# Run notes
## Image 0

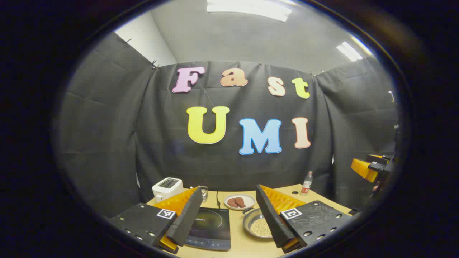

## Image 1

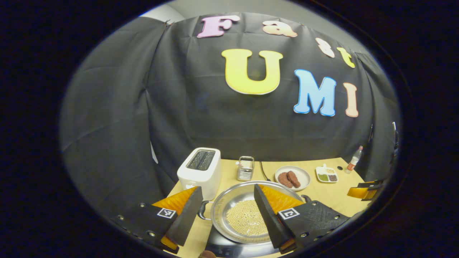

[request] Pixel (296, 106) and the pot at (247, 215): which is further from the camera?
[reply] Pixel (296, 106).
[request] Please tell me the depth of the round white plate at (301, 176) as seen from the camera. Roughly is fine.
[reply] 51 cm.
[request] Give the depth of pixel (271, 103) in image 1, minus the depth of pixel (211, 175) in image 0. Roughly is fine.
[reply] -28 cm.
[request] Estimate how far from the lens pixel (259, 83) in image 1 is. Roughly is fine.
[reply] 56 cm.
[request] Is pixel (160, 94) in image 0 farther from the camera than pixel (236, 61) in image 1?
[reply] Yes.
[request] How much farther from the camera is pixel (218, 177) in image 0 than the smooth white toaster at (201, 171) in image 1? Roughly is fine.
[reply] 52 cm.
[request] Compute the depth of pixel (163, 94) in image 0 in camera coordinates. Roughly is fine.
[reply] 90 cm.
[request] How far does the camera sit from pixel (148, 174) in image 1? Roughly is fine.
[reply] 58 cm.
